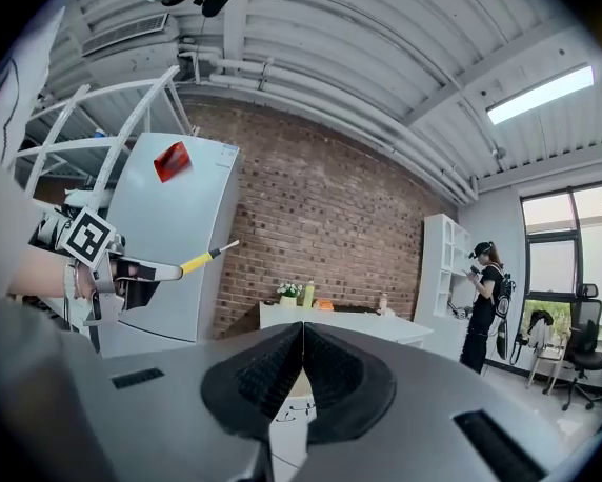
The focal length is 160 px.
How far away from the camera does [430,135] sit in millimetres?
1428

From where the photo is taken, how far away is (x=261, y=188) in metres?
1.238

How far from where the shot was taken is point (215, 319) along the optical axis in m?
1.051

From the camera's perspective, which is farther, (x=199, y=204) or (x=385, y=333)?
(x=385, y=333)

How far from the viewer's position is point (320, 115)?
1275mm

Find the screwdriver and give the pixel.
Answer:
[202,258]

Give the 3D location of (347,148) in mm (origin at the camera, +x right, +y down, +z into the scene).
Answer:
(486, -974, 1512)

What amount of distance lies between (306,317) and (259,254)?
1.894 ft

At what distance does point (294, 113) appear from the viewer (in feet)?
4.536

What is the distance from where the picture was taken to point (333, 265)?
1.350 m

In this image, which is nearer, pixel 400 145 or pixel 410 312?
pixel 400 145

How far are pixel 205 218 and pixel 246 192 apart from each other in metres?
0.712

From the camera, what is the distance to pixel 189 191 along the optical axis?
54.6 centimetres

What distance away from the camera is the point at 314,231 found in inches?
52.31

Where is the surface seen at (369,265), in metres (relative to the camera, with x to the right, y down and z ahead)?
(0.671, 0.239, 1.457)

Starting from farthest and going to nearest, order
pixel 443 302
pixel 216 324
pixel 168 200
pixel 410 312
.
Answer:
pixel 410 312, pixel 443 302, pixel 216 324, pixel 168 200

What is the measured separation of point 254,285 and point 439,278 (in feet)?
6.089

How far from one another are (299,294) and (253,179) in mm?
986
